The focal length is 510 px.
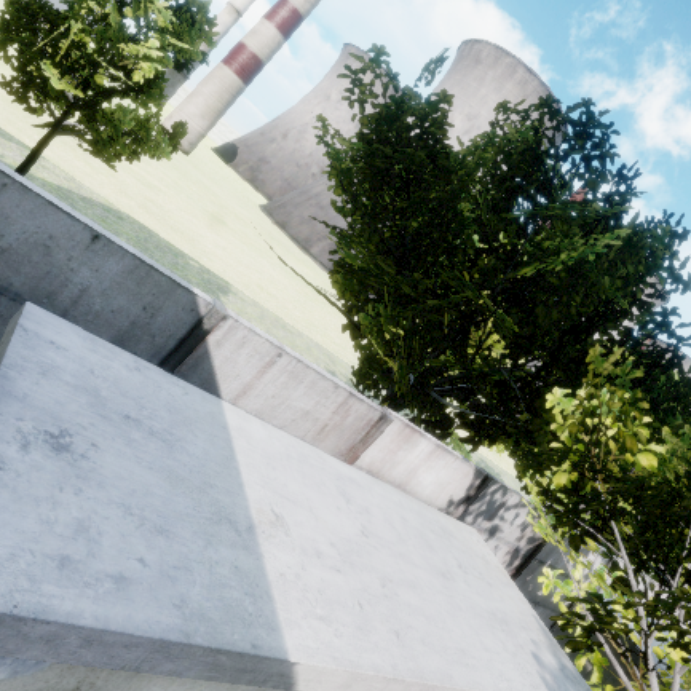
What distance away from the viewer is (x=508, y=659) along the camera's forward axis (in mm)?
4383

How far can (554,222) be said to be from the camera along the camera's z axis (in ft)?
29.5

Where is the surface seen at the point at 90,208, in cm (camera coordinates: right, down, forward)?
(-899, -506, 1912)

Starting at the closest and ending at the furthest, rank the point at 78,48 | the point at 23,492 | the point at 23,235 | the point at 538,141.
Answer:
the point at 23,492
the point at 23,235
the point at 538,141
the point at 78,48

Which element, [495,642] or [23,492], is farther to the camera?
[495,642]

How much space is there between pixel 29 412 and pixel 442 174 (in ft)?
23.0

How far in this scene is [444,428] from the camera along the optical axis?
895 cm

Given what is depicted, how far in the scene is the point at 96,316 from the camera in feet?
17.6

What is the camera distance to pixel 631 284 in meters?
8.89

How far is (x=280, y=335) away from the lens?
934 inches

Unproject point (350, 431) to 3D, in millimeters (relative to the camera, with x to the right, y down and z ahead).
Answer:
(121, 1130, 7235)

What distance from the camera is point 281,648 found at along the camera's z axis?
274cm

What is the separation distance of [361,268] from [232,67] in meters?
61.8

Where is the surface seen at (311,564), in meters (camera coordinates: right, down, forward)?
(-0.18, 1.36, 3.51)

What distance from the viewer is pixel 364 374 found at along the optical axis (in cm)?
1079

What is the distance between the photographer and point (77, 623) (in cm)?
214

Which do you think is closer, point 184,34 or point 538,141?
point 538,141

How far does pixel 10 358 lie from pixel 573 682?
5.37 metres

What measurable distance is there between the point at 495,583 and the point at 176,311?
444cm

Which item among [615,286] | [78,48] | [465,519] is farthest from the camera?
[78,48]

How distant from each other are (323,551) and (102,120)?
488 inches

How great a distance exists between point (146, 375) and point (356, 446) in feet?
13.1

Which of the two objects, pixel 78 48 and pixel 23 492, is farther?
pixel 78 48
